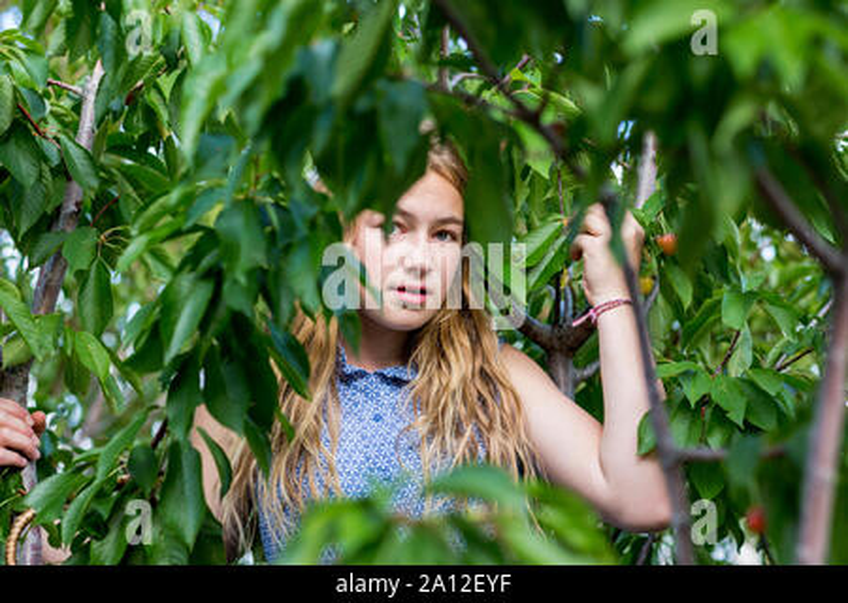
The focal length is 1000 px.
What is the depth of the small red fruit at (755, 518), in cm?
91.7
